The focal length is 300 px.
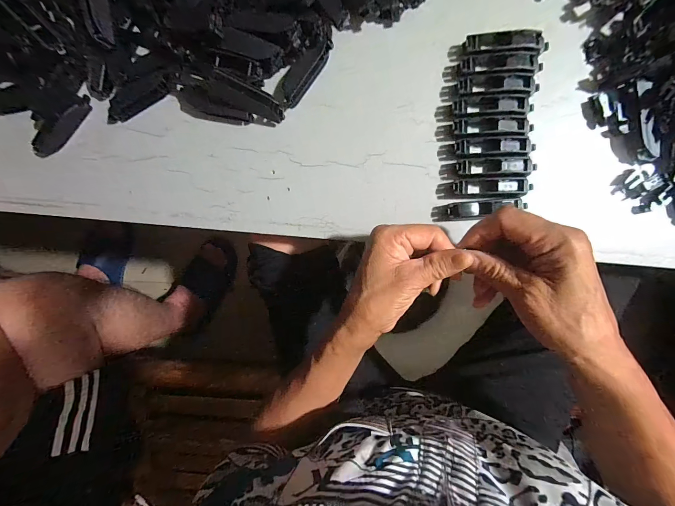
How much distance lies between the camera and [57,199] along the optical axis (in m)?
0.326

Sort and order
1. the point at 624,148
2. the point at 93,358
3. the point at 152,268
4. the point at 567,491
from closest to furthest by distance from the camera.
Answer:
the point at 567,491, the point at 624,148, the point at 93,358, the point at 152,268

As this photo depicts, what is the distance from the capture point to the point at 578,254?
0.188 meters

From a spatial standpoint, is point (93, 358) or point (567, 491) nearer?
point (567, 491)

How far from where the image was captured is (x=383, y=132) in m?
0.302

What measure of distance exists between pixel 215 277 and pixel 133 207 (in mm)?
597

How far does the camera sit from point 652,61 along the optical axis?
255 millimetres

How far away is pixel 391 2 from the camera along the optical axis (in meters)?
0.272

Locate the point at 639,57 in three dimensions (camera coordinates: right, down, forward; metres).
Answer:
(0.257, -0.167, 0.258)

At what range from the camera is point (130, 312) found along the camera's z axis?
54.9 centimetres

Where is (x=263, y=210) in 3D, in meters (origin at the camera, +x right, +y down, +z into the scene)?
(-0.076, -0.044, 0.313)

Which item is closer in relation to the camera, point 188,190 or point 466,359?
point 188,190

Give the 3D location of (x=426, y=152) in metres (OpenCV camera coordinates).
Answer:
(0.087, -0.099, 0.298)

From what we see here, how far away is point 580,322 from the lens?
189mm

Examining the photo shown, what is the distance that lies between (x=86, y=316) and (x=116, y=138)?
30.3 cm

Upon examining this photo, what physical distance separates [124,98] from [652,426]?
0.524 metres

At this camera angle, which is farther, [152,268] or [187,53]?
[152,268]

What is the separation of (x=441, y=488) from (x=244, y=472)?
169mm

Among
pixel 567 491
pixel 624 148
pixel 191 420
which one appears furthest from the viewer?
pixel 191 420

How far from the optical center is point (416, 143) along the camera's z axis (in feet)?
0.979

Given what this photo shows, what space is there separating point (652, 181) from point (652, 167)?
0.042 ft

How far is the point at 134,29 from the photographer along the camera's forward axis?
28.9cm

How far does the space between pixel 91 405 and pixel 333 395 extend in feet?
1.407
